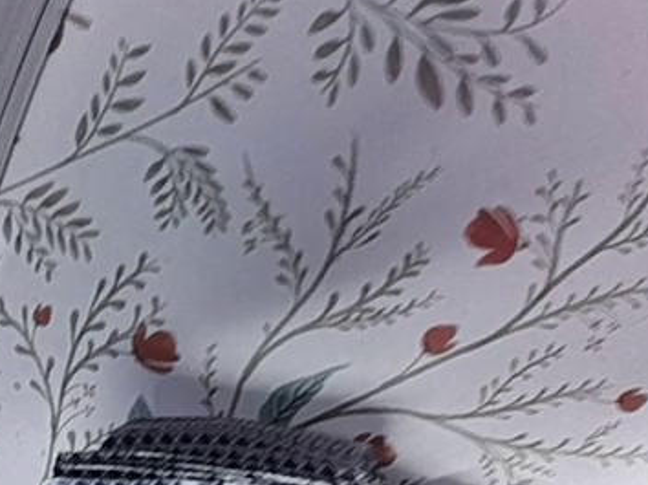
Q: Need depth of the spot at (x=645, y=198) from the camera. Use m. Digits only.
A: 0.120
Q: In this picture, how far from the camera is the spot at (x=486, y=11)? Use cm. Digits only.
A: 12.1
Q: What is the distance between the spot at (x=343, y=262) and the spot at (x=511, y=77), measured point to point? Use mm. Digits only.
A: 53
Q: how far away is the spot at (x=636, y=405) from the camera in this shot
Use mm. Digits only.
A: 126
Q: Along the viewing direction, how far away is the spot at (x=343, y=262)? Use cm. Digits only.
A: 13.2
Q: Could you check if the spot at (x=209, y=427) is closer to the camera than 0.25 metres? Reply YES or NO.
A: YES.
